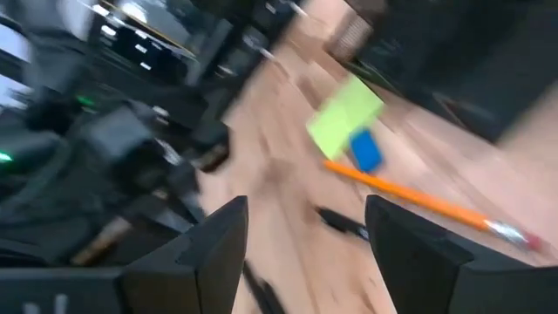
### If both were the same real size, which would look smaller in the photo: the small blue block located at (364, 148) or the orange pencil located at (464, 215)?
The small blue block.

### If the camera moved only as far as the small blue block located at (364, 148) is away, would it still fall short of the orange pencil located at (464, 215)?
No.

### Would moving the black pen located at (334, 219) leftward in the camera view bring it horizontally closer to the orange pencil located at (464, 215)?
No.

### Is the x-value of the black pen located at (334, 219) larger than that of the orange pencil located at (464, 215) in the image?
No.

